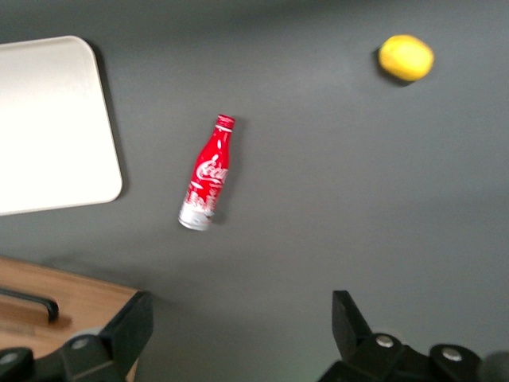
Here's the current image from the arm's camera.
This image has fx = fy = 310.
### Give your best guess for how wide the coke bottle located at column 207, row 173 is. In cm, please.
5.1 cm

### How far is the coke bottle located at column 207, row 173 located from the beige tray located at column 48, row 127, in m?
0.283 m

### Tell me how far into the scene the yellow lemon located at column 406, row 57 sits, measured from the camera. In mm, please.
447 mm

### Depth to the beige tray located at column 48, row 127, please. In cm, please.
50.6 cm

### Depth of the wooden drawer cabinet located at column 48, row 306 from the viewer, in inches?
17.2 in

